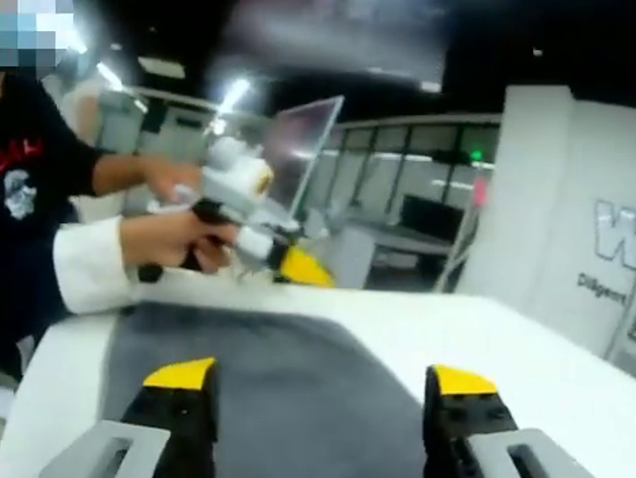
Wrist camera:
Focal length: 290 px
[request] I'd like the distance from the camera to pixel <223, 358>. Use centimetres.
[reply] 30.6
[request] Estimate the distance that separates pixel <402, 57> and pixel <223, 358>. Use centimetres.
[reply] 55.3
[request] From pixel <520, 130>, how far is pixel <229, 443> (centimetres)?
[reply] 296.9
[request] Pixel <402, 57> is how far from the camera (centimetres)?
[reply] 43.0
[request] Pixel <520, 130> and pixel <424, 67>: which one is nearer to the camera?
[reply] pixel <424, 67>
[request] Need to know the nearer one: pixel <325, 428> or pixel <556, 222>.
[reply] pixel <325, 428>
